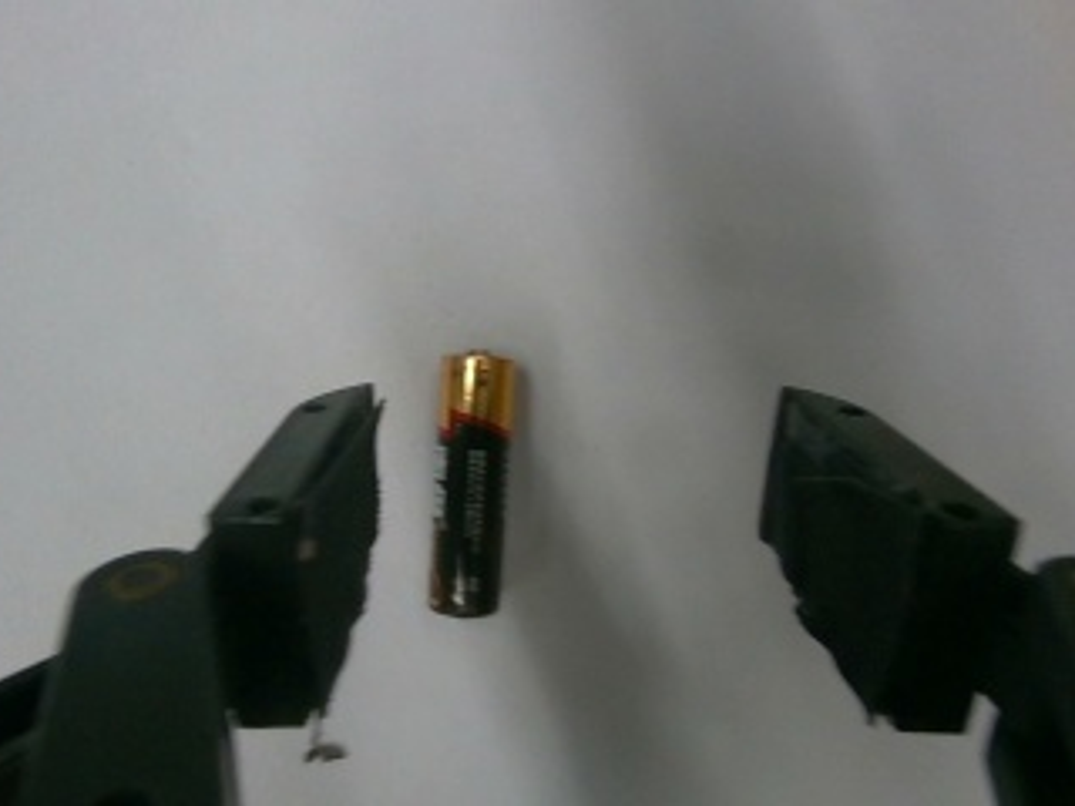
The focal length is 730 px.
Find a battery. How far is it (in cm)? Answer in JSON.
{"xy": [478, 374], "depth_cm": 13.8}
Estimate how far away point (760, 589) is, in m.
0.154
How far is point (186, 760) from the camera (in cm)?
4.8
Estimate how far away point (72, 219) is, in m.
0.147
